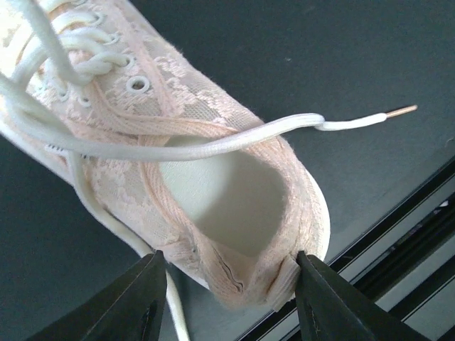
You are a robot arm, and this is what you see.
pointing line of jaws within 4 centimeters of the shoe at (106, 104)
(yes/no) no
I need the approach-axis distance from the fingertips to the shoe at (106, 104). approx. 1.5 inches
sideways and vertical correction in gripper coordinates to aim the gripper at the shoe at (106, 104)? 1.9 inches to the left; 1.9 inches up
